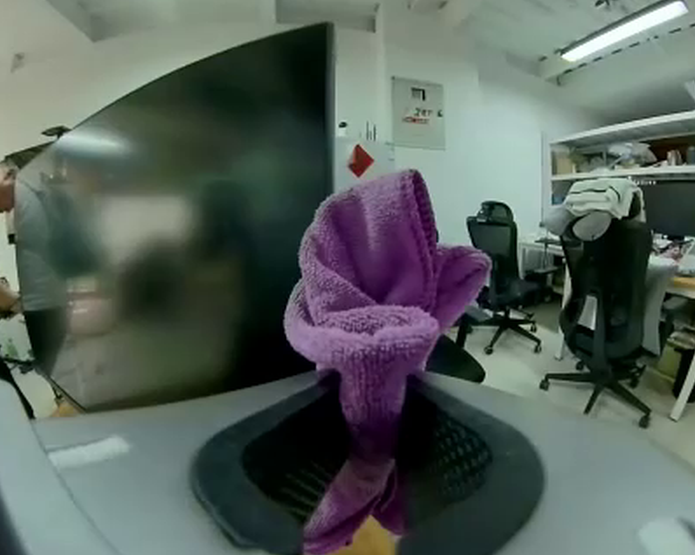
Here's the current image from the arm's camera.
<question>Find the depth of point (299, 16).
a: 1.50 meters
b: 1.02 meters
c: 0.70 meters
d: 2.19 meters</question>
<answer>a</answer>
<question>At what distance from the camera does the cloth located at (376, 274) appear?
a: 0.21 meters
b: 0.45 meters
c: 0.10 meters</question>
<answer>c</answer>
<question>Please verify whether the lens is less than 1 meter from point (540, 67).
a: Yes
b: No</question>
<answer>b</answer>
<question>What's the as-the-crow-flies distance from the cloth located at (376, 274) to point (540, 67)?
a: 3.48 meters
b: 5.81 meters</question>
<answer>a</answer>
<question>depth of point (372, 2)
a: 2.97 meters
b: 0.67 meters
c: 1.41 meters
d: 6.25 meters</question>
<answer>c</answer>
